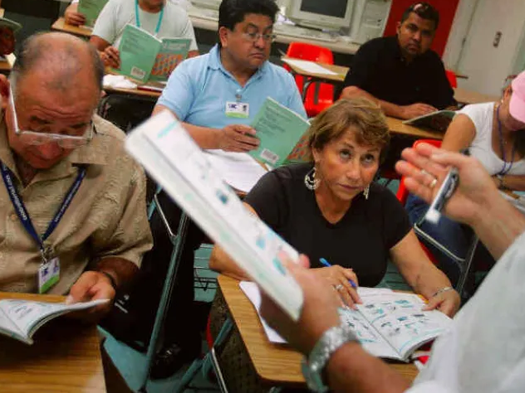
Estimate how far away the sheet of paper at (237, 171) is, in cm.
281.2
